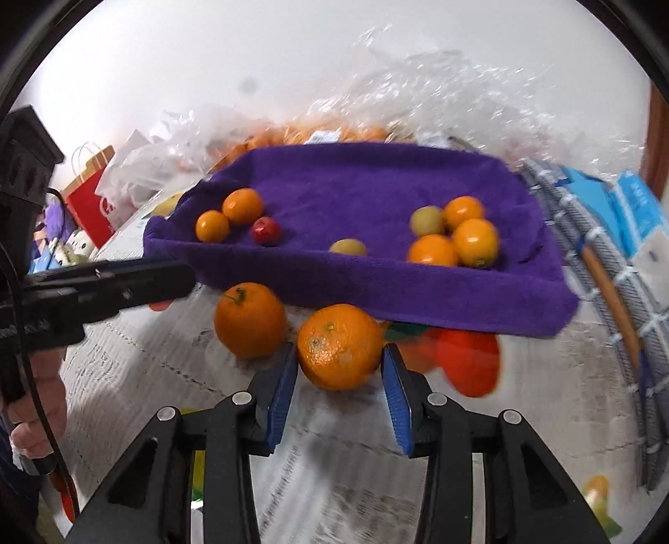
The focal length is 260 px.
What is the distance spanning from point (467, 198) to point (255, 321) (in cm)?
17.4

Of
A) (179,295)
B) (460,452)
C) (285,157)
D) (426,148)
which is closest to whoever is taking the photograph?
(460,452)

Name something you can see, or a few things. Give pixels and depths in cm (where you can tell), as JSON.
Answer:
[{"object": "checked cloth", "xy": [589, 229]}, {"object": "red paper bag", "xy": [90, 196]}, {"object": "purple towel", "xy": [376, 184], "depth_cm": 26.1}, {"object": "small red fruit", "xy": [265, 229], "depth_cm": 20.0}]

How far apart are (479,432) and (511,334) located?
0.09m

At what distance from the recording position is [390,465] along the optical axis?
0.322ft

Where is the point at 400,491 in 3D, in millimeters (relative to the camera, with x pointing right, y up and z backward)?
(28, -96, -88)

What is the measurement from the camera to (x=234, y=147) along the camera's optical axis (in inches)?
13.31

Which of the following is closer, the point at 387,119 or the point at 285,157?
the point at 285,157

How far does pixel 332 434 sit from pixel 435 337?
0.261 ft

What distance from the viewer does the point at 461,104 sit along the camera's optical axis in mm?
279

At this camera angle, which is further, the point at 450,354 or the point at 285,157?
the point at 285,157

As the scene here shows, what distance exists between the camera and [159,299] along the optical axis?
4.01 inches

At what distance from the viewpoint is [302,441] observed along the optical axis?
11.1 centimetres

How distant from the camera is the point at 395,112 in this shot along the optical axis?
12.53 inches

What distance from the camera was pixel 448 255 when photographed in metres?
0.14

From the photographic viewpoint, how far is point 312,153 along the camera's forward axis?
11.57 inches

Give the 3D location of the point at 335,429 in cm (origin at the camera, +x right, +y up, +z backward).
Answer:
(-0.2, -7.2, -11.4)

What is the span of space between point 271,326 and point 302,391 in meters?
0.04
